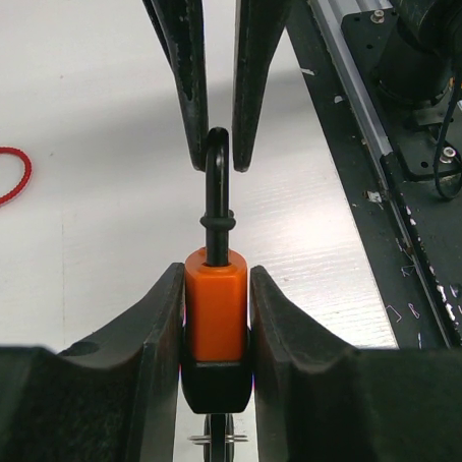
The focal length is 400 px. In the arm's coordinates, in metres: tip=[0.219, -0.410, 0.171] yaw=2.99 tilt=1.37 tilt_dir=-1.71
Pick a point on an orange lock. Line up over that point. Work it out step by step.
Orange lock: pixel (217, 289)
Going straight down, the gripper lands at: (217, 273)
Error right in the picture ≈ 0.003 m
Error up in the picture ≈ -0.018 m
Picture right, in the arm's axes = (cos(yaw), sin(yaw)) = (cos(2.99), sin(2.99)) = (-0.989, 0.151)
Picture up, in the arm's axes = (-sin(yaw), cos(yaw)) = (-0.151, -0.989)
Move = error right × picture right + error up × picture up = 0.003 × (-0.989, 0.151) + (-0.018) × (-0.151, -0.989) = (0.000, 0.018) m
Goal = tip + move = (0.219, -0.410) + (0.000, 0.018) = (0.219, -0.392) m
Length of the move = √(0.000² + 0.018²) = 0.018 m
Lined up before the move (within 0.02 m)? 0.018 < 0.02, so yes
